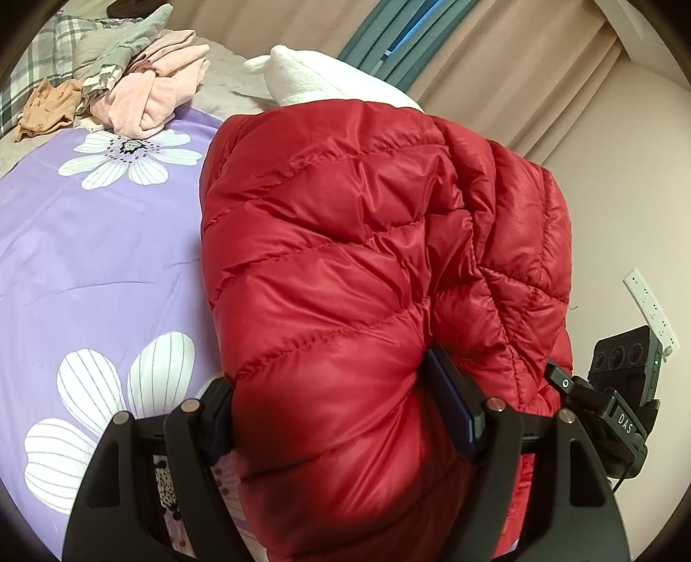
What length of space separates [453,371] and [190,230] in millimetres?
272

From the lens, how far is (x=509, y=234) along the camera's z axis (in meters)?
0.101

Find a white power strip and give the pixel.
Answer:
[650, 309]

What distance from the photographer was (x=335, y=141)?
9.4cm

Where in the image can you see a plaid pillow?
[26, 74]

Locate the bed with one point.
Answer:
(99, 242)

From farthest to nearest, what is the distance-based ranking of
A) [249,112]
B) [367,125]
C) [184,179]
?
[249,112]
[184,179]
[367,125]

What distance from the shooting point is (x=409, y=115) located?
0.335 feet

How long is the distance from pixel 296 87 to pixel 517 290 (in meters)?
0.445

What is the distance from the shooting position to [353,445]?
73 millimetres

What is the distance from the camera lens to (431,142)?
104 mm

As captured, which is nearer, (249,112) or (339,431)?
(339,431)

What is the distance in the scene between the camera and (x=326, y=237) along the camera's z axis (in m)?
0.095

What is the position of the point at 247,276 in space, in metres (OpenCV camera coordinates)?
(-0.034, -0.003, 0.088)

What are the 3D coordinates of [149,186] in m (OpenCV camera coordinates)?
(-0.238, -0.119, 0.244)

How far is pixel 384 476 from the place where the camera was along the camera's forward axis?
73 mm

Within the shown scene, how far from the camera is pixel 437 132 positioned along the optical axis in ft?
0.341

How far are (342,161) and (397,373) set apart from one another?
0.082m

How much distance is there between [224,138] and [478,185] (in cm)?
13.1

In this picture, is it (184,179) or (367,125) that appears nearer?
(367,125)
